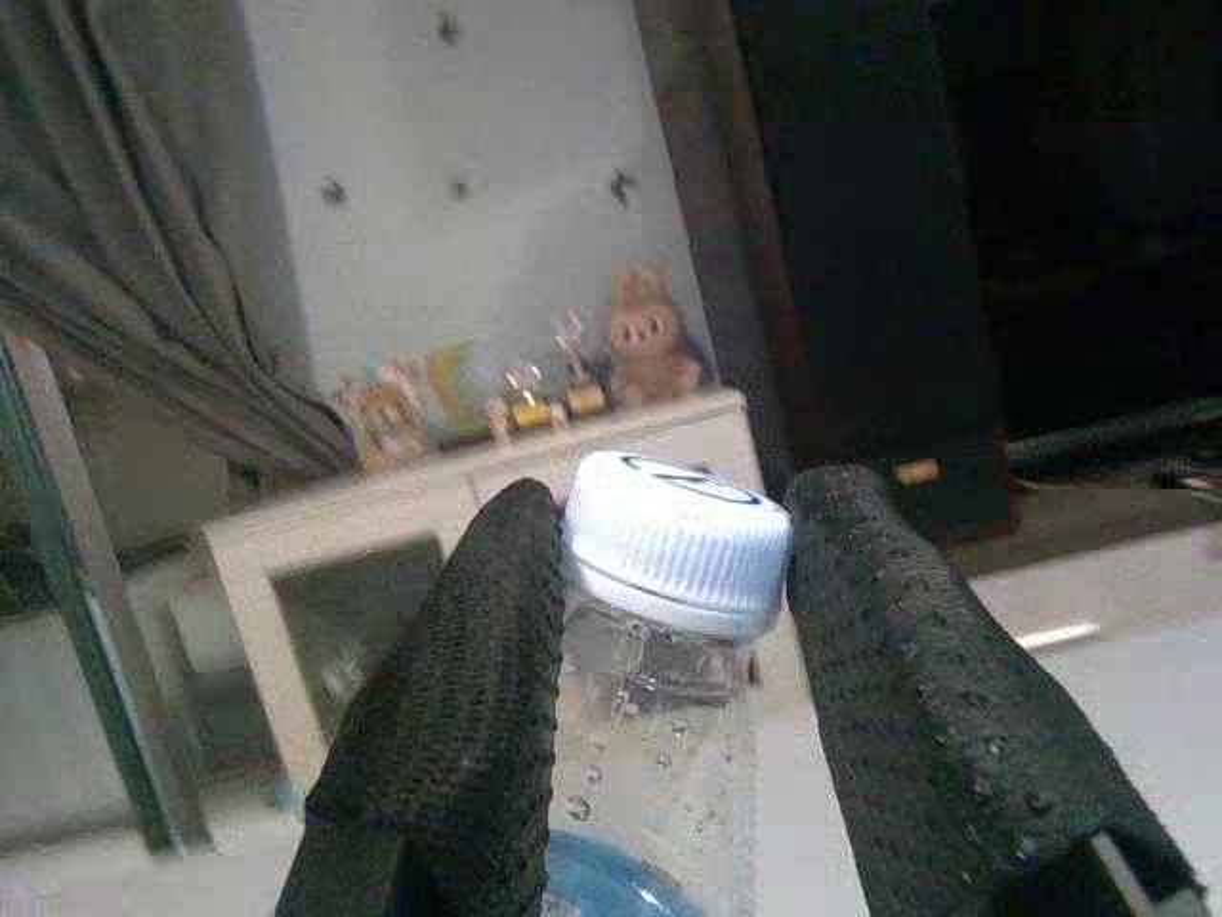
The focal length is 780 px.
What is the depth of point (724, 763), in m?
0.105
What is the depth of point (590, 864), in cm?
10.3
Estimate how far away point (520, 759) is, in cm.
6.2
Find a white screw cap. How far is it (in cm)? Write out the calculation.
Pixel: (673, 545)
Opposite edges: (565, 517), (785, 575)
Size in pixels = sqrt((785 - 565)**2 + (575 - 517)**2) = 228 px
Actual size ~ 2.8 cm
Depth = focal length * actual size / size in pixels = 780 * 2.8 / 228 = 9.6 cm
